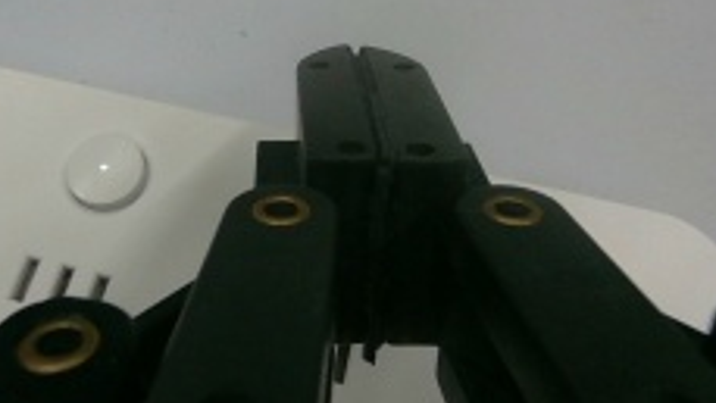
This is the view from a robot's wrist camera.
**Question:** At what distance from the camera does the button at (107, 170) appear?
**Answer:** around 0.120 m

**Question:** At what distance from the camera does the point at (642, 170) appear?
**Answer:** around 0.169 m

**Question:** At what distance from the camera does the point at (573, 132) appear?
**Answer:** around 0.171 m

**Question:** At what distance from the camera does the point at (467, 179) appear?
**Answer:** around 0.087 m

